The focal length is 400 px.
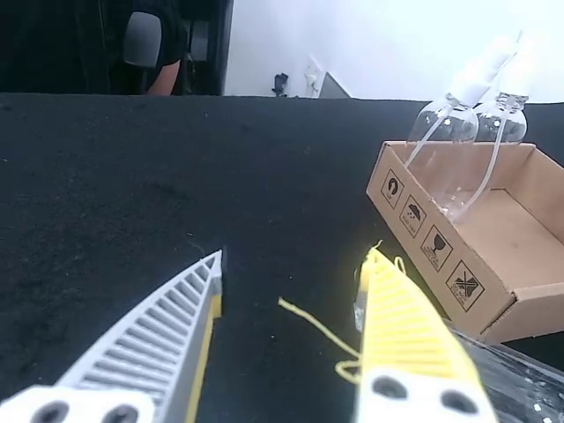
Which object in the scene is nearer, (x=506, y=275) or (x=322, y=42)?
(x=506, y=275)

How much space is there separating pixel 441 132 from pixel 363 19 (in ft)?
3.40

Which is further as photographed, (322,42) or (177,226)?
(322,42)

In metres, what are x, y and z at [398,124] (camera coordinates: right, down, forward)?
(0.160, -0.101, 0.500)

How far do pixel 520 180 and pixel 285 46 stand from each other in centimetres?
138.3

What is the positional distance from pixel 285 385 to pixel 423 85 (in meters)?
0.96

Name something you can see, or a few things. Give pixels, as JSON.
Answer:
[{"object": "yellow thread", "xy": [316, 324]}]

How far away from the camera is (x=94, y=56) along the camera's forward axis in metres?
0.70

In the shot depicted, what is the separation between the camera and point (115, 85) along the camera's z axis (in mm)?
826

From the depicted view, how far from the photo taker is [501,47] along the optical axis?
25.5cm

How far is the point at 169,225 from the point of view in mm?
301

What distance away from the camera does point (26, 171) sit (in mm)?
325

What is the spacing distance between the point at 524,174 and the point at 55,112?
1.479 feet

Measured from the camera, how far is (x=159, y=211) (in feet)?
1.02

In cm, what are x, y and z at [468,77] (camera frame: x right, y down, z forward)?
(13.4, -8.6, 27.1)

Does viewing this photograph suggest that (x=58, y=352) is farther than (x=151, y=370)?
Yes

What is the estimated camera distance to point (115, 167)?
0.35 m

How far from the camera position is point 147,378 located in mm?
87
